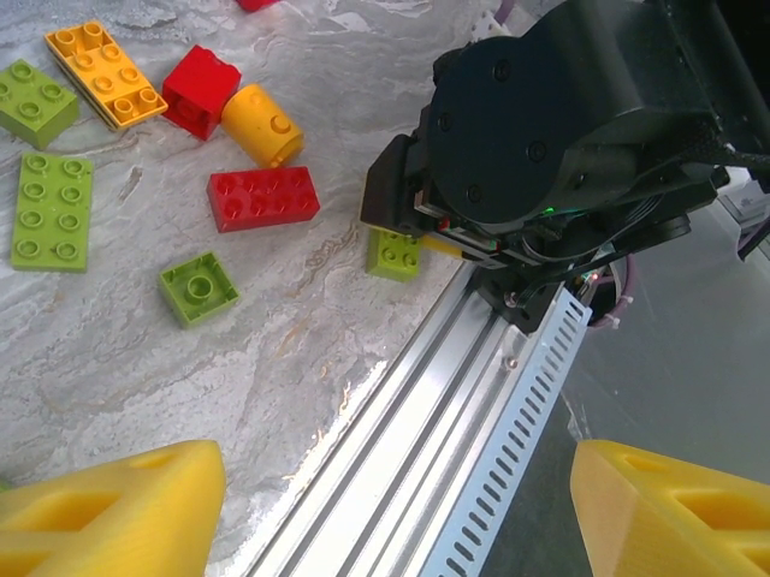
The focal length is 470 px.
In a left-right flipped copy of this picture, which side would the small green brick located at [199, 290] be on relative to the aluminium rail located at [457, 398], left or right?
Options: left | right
right
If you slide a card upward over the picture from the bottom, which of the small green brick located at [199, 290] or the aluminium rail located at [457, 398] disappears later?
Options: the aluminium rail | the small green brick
the small green brick
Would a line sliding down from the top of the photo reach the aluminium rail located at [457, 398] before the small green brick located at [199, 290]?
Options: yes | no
no
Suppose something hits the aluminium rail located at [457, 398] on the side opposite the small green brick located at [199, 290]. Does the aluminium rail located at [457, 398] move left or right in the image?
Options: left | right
left
